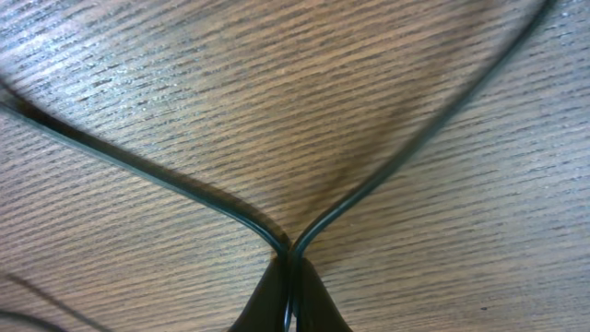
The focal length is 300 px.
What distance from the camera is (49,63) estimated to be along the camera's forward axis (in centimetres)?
6.9

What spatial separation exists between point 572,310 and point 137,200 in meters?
0.143

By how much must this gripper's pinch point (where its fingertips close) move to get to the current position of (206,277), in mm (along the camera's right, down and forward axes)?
(-28, 2, 2)

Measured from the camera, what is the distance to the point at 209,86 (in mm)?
70

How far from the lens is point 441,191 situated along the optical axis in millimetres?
81

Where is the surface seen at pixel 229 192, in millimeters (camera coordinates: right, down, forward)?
(-17, 8, 83)

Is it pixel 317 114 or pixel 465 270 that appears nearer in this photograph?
pixel 317 114

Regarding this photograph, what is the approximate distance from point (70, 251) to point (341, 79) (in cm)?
9.8

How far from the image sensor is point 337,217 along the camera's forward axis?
0.085 m

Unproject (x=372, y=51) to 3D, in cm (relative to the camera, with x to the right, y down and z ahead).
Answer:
(1.8, -2.5, 6.6)

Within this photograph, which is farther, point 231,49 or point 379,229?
point 379,229

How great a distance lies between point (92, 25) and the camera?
65 millimetres

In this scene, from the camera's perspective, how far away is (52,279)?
10.0cm

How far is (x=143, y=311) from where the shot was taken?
105mm

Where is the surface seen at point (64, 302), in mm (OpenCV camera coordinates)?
(-81, 48, 105)

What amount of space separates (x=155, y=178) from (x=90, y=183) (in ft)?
0.062

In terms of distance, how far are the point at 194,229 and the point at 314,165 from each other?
0.041 m

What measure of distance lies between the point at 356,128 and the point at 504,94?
0.035 meters

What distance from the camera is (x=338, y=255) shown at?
0.301 ft

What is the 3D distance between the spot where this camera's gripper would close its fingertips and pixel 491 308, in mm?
69

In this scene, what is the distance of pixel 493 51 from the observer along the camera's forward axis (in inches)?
2.56

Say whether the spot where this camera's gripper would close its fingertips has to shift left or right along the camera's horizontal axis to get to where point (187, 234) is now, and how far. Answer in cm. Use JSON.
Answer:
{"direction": "left", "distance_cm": 3.1}

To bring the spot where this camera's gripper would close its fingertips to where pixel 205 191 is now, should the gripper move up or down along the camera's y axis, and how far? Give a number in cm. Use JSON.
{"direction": "up", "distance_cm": 2.8}

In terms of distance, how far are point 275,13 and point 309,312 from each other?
0.207ft
